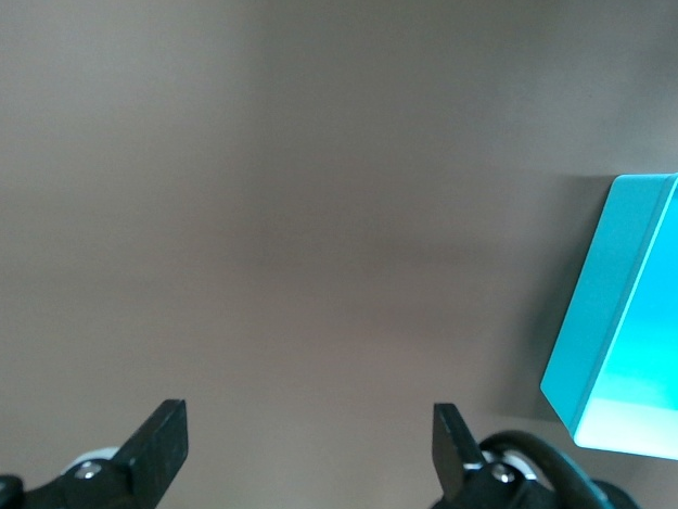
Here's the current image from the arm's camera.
The spot at <47, 116> lies at a distance from the box at <615, 310> of about 655 mm.
The z-distance from the camera to the box at <615, 310> is 452 mm.
The spot at <475, 360> sits 557 mm from the camera.
The direct distance between the spot at <12, 376> and the spot at <208, 468> works out to 281 mm.
